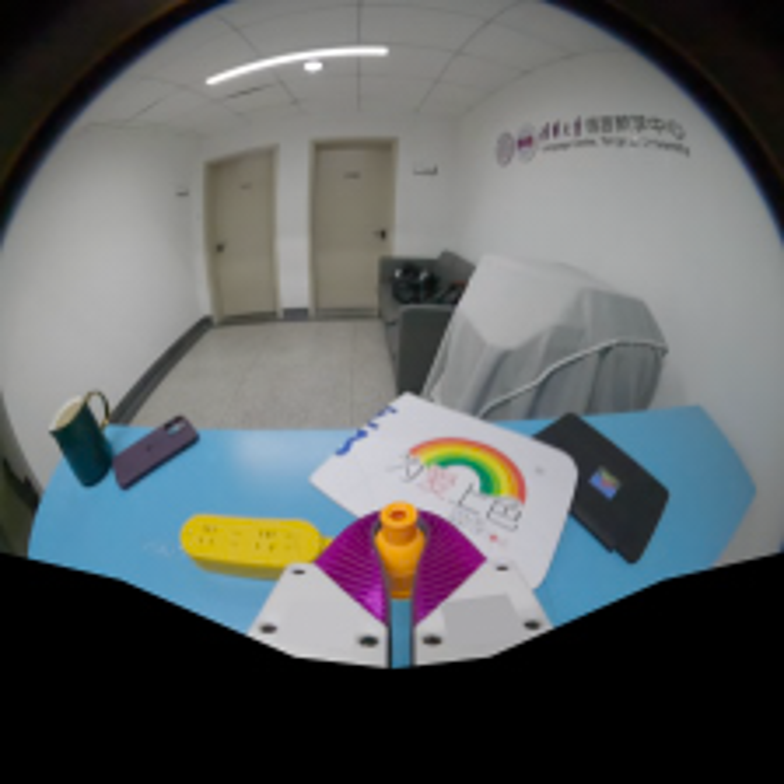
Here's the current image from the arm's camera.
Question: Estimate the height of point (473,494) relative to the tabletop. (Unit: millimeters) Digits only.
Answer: 16

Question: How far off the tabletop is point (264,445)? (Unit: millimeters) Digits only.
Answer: 0

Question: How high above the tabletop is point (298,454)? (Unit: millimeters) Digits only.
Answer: 0

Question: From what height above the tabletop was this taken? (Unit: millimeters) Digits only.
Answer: 288

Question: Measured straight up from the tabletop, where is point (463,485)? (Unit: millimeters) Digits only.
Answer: 15

